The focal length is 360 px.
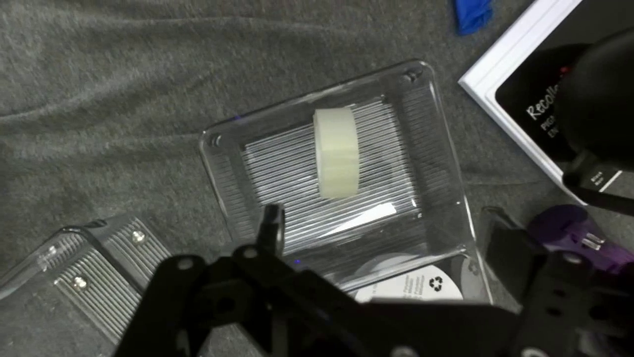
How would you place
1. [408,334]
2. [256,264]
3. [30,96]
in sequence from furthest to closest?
[30,96], [256,264], [408,334]

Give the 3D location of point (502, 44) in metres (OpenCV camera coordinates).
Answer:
(0.118, -0.087, 0.232)

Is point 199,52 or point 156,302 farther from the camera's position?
point 199,52

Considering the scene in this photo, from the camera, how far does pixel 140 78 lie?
0.767 feet

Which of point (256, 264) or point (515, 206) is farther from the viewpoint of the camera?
point (515, 206)

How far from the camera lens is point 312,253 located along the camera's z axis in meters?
0.258

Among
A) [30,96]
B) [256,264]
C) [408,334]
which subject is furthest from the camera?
[30,96]

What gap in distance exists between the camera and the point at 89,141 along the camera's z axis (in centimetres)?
23.9

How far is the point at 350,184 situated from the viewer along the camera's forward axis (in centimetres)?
21.0

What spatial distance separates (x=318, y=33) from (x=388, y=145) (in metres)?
0.086

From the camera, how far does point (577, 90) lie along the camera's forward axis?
0.682ft

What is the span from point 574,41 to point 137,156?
11.54 inches

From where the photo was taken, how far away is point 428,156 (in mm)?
250

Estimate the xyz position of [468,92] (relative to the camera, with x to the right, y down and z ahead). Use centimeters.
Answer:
(9.9, -5.8, 24.1)

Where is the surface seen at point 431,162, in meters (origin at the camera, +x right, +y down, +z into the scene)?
(0.078, -0.012, 0.251)

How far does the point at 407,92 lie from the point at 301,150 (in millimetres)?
81

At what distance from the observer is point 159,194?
249 mm

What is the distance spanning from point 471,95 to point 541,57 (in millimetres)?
47

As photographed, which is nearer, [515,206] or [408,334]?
[408,334]

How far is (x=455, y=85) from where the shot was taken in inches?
9.70

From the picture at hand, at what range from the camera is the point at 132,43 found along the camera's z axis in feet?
0.753

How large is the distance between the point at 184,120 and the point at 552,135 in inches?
9.50

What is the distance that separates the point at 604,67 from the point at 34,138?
1.124 feet
